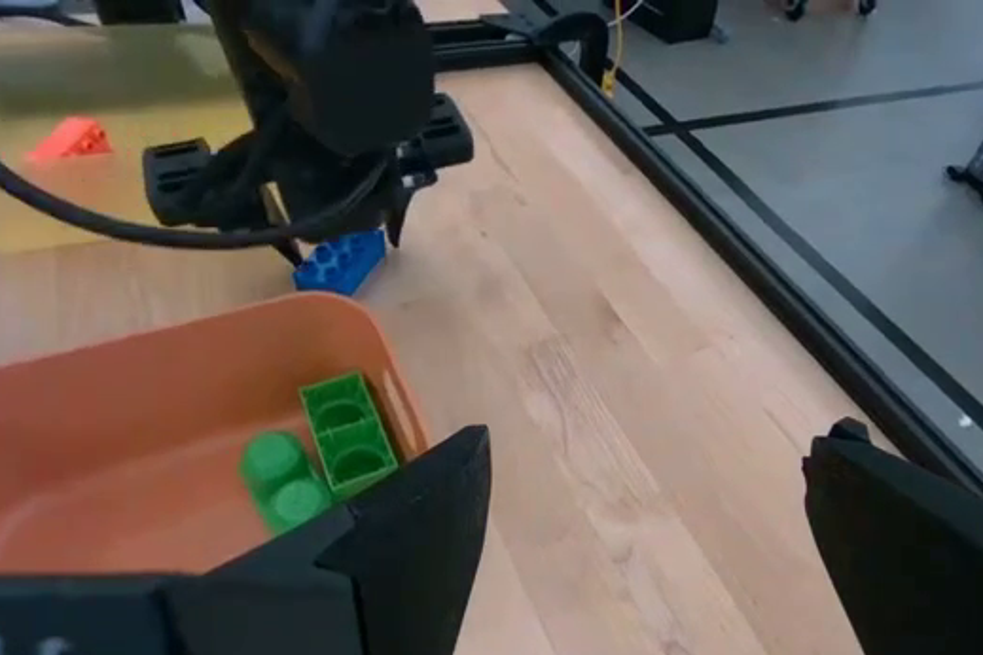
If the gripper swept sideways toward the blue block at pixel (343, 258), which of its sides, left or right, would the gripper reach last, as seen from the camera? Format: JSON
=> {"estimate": "left"}
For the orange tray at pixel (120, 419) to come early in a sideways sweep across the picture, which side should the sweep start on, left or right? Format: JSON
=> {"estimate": "left"}
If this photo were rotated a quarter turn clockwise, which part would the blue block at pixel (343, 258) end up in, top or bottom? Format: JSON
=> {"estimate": "top"}
